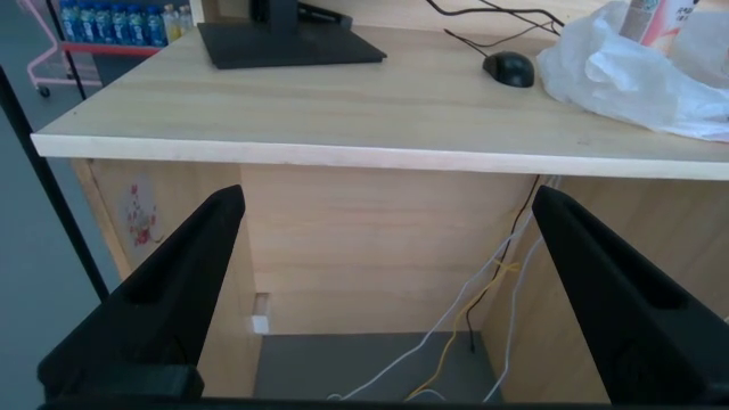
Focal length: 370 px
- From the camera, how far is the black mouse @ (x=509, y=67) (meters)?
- Approximately 0.485 m.
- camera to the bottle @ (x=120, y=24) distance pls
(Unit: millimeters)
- I'd say 1443 mm.
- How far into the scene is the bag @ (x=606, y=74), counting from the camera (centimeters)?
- Depth: 36.2 cm.
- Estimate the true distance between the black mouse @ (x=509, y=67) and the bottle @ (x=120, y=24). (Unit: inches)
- About 62.8 in.
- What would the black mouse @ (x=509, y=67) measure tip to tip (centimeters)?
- I make the black mouse @ (x=509, y=67) about 7.0 cm.
